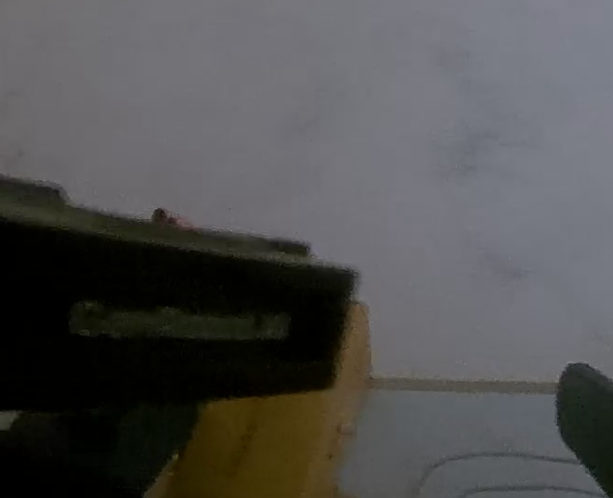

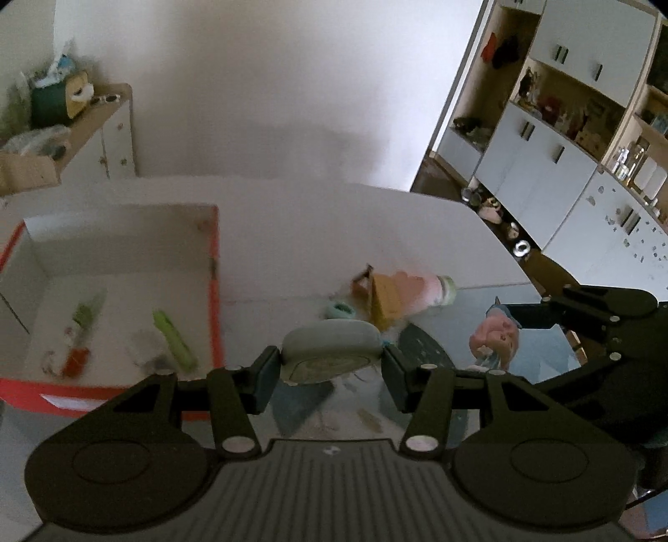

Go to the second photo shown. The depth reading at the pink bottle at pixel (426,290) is 39.2 centimetres.
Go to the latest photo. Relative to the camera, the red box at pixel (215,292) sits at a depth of 25.8 centimetres.
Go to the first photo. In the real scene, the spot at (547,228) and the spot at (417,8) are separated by 14.9 centimetres, point to point.
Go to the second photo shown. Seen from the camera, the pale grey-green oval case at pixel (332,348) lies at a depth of 14.2 centimetres.
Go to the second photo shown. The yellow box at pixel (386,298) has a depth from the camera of 40.0 centimetres.
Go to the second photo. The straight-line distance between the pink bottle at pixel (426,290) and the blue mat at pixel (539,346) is 26.5 centimetres.
